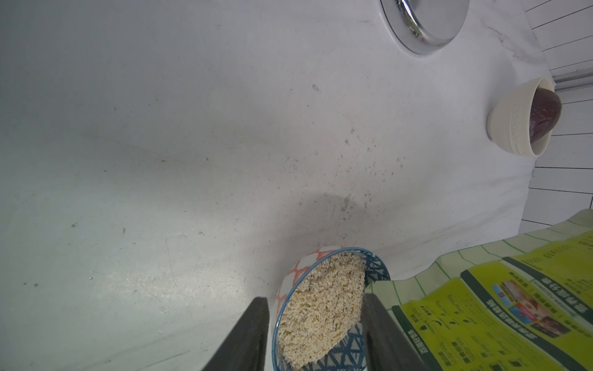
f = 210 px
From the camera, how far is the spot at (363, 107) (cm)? 22.5 cm
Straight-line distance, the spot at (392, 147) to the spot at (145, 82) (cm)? 24.0 cm
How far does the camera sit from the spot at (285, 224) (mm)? 195 mm
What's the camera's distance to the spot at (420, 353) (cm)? 12.2 cm
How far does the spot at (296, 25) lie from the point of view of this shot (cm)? 17.8 cm
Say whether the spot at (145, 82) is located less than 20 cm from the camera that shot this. yes
